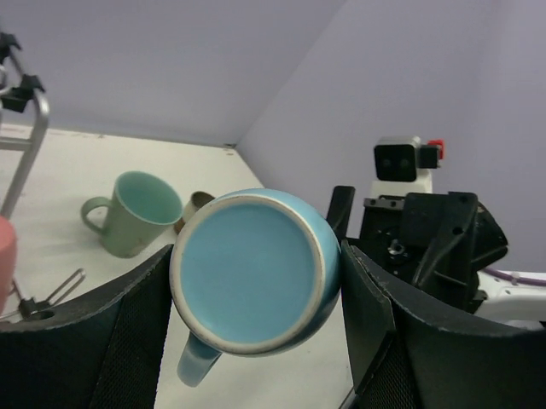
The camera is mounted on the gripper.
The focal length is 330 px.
Tell me how much more distant the spot at pixel (533, 301) is than the spot at pixel (427, 267). Reply in plain English.

17.2 cm, approximately.

The spot at pixel (78, 164) and the spot at pixel (386, 90): which is further from the camera? Reply in plain English.

The spot at pixel (386, 90) is the more distant one.

the spot at pixel (351, 183) or the spot at pixel (482, 231) nearer to camera
Reply in plain English.

The spot at pixel (482, 231) is in front.

Let me check the distance from the spot at pixel (445, 338) to the spot at pixel (78, 164). Reply in plain English.

Straight line: 67.1 cm.

Looking at this photo, what's the depth of the spot at pixel (445, 338)? Reply in plain English.

I'd say 6.1 cm.

Tell me how far it is between the spot at pixel (351, 183) and the spot at pixel (482, 231). Reply in plain English.

~59.4 cm

How far is the spot at pixel (427, 267) from the spot at pixel (533, 301)? Reply in plain English.

Estimated: 28.0 cm.

